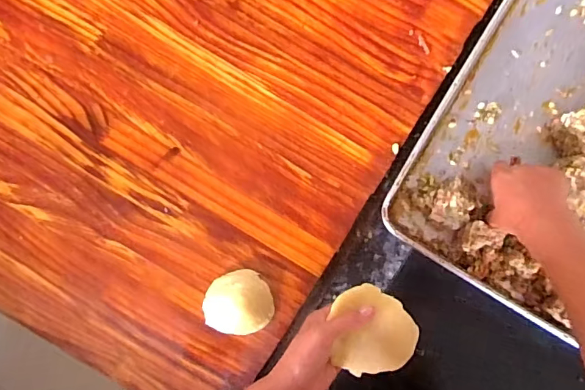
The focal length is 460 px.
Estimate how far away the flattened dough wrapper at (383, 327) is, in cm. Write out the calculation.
Edge pixels: (370, 283), (370, 374)
Real size ~ 9.8 cm
Size in the image = 374 - 283 = 91 px
Depth = focal length * real size / size in the image = 460 * 9.8 / 91 = 49.5 cm
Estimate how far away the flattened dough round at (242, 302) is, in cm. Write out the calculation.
Edge pixels: (202, 302), (274, 302)
Real size ~ 9.0 cm
Size in the image = 274 - 202 = 72 px
Depth = focal length * real size / size in the image = 460 * 9.0 / 72 = 57.5 cm
